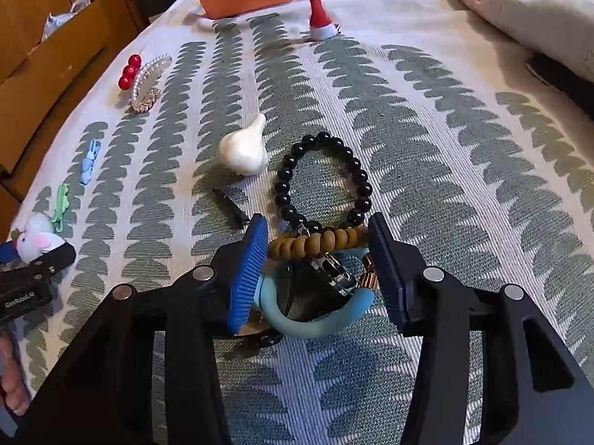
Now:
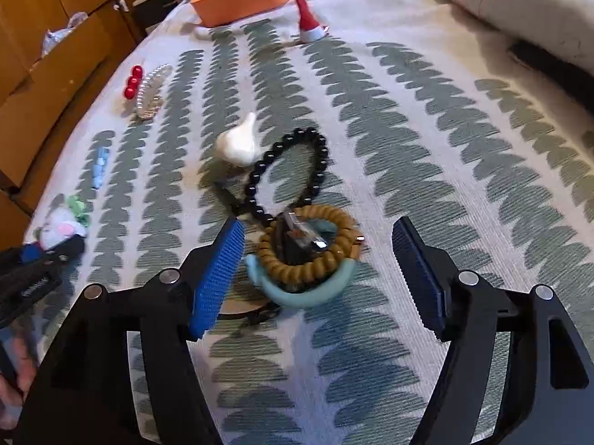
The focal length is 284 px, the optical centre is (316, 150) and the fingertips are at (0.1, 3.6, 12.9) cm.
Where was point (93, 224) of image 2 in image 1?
[79, 223]
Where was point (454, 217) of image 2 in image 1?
[475, 242]
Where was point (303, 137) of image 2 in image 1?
[314, 145]
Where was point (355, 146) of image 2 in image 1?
[371, 159]
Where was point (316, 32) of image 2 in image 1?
[327, 30]
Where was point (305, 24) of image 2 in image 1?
[317, 21]
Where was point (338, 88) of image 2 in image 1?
[351, 91]
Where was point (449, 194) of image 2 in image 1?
[471, 216]
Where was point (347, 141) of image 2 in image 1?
[362, 153]
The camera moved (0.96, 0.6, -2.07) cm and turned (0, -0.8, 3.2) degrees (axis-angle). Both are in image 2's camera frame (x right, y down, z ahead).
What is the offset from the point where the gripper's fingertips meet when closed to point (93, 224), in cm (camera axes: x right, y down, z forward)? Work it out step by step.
In image 1: (79, 223)
Lens distortion: too large to triangulate
Depth ≈ 21.3 cm
Right of the camera ≈ -22.5 cm
Down from the camera ≈ 7.4 cm
From the fingertips = (right, down, depth) - fingertips = (-22.5, 7.4, 21.3) - (0.1, 3.6, 12.9) = (-22.6, 3.8, 8.4) cm
Would closing now pinch that exact spot? no
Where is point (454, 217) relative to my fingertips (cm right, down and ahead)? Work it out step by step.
In image 1: (475, 242)
Lens distortion: too large to triangulate
Depth ≈ 15.0 cm
Right of the camera ≈ 8.1 cm
Down from the camera ≈ 3.9 cm
From the fingertips = (right, down, depth) - fingertips = (8.1, 3.9, 15.0) - (0.1, 3.6, 12.9) = (8.0, 0.3, 2.1) cm
Would closing now pinch that exact spot? no
